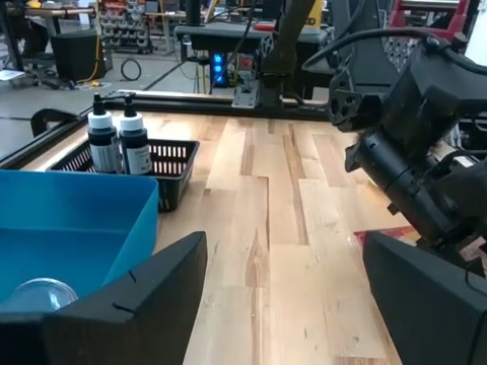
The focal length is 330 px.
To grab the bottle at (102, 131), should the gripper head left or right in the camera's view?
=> Left
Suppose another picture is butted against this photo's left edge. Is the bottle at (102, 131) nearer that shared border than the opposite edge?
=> Yes
